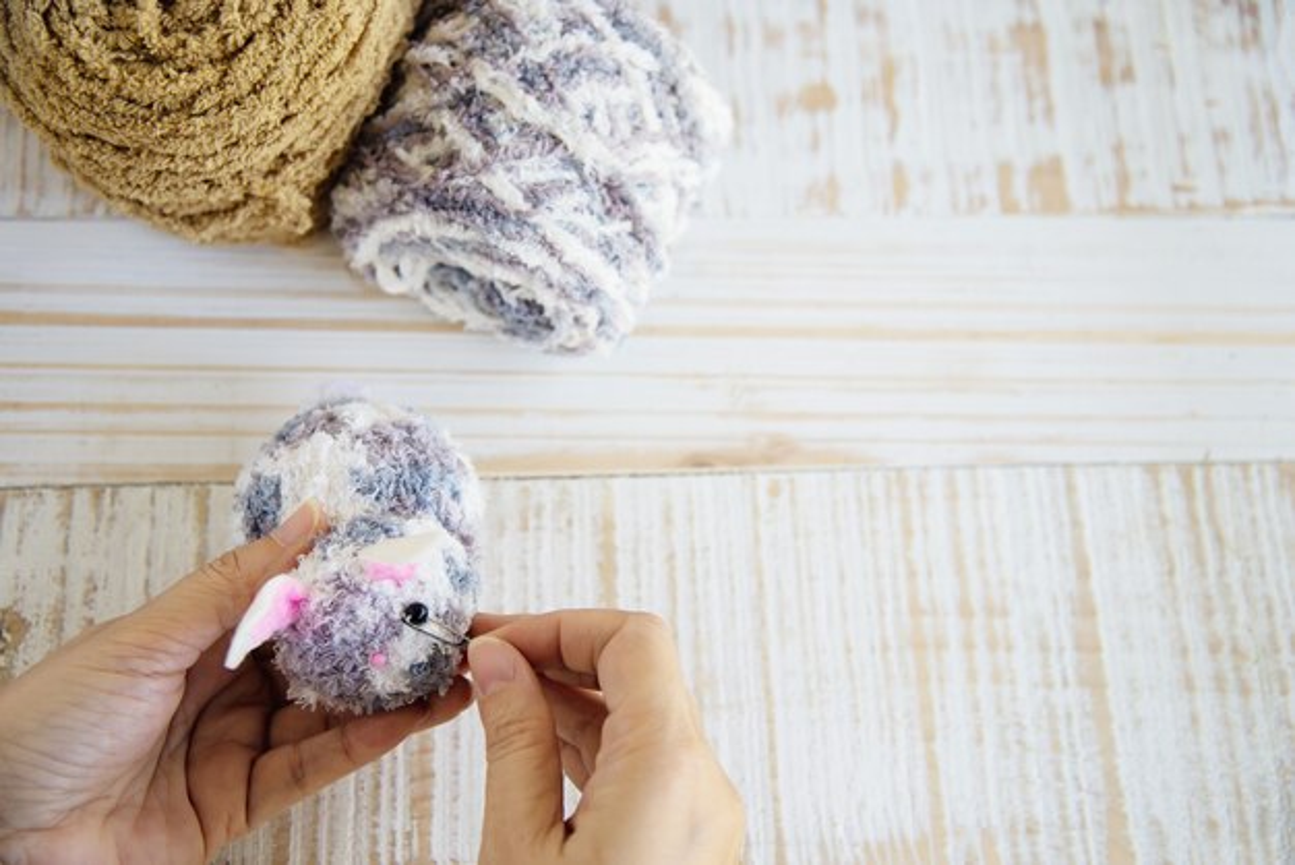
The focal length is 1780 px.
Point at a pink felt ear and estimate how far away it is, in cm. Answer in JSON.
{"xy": [267, 617], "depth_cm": 51.7}
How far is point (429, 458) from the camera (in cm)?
57.7
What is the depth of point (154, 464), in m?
0.677
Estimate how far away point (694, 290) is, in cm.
71.3
